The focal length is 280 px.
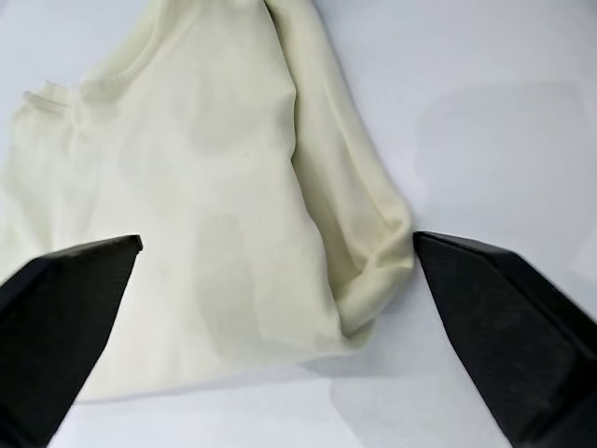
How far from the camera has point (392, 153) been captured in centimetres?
11.0

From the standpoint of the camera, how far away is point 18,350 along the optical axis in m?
0.053

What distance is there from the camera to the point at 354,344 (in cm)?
9.9

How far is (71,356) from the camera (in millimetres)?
67

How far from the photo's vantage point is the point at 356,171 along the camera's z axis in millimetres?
108

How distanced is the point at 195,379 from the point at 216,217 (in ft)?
0.271

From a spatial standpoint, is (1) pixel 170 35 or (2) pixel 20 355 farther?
(1) pixel 170 35

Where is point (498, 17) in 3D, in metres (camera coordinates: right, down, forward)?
(0.071, -0.078, 0.099)

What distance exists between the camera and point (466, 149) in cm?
9.9

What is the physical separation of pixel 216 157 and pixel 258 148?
0.096 ft

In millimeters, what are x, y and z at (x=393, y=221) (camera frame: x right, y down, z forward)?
(33, -5, 96)

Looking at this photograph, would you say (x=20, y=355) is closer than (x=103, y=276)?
Yes

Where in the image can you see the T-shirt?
[214,187]

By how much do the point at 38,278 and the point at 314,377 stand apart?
3.88 inches

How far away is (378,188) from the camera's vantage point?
10.5 centimetres

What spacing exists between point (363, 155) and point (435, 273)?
54 mm

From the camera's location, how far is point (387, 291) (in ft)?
0.289

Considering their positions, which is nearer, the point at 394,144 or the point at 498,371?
the point at 498,371
